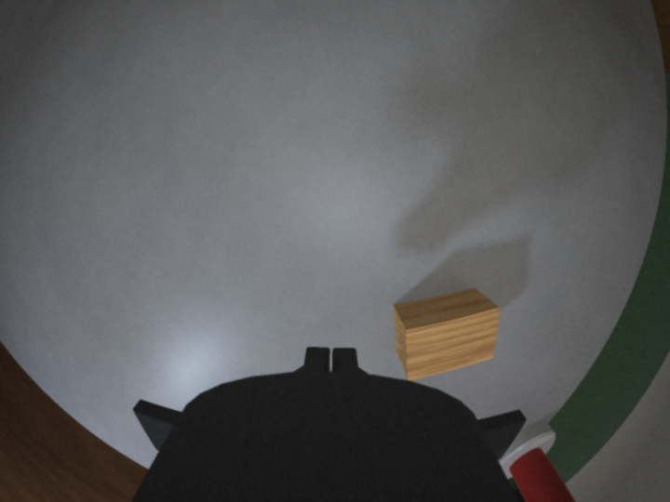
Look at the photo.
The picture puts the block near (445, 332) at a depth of 4.8 in.
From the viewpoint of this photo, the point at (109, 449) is 10.6 in away.
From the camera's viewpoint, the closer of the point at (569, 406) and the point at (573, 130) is the point at (573, 130).
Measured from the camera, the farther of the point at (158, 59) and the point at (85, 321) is the point at (85, 321).
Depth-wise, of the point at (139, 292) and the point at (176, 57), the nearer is the point at (176, 57).
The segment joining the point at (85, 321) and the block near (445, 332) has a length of 10.6 in.
